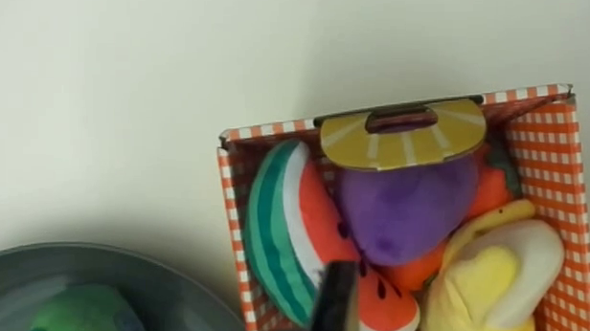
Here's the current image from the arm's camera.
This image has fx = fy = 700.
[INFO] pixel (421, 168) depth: 12.9 inches
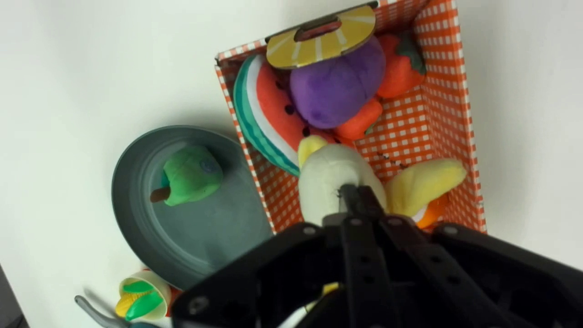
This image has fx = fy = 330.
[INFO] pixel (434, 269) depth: 3.7 inches
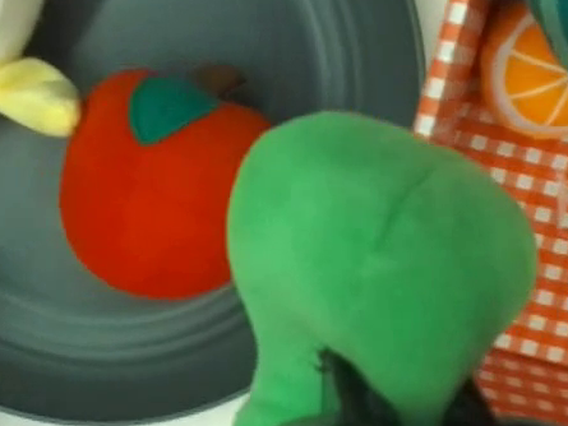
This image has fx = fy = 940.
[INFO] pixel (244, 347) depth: 15.2 inches
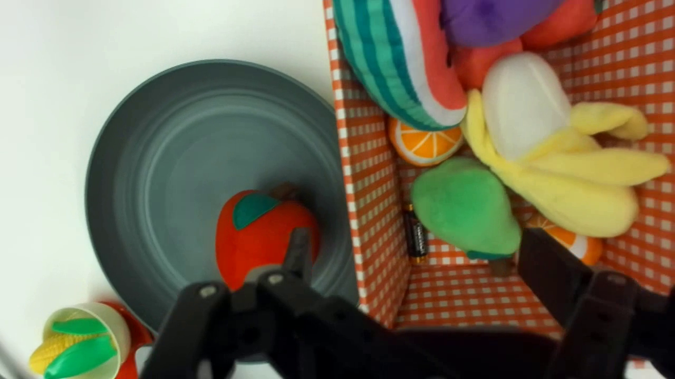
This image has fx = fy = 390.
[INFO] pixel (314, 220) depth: 11.2 inches
